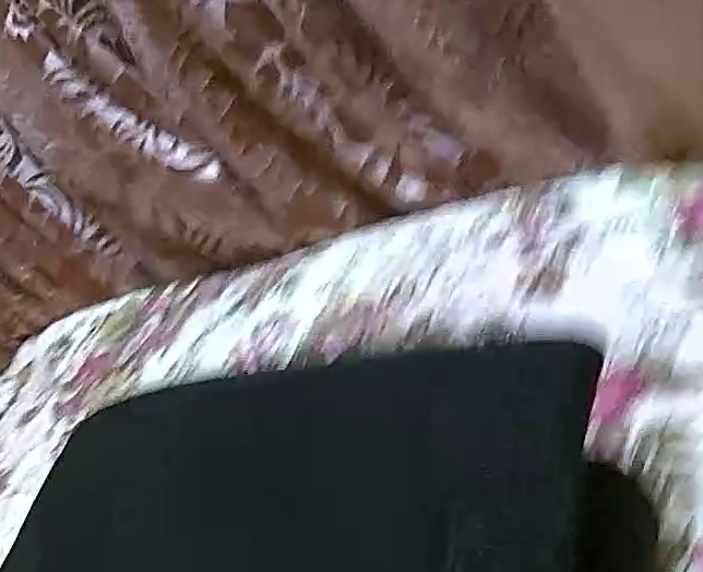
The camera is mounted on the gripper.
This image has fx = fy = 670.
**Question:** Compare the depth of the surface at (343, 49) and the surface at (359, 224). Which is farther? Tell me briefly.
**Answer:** the surface at (359, 224)

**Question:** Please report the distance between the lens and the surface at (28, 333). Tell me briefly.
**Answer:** I'd say 883 millimeters.

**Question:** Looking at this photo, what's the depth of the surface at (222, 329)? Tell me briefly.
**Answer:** 552 millimeters.

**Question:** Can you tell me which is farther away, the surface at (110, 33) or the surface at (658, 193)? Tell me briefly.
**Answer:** My answer is the surface at (110, 33).

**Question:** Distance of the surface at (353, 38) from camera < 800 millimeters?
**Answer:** Yep.

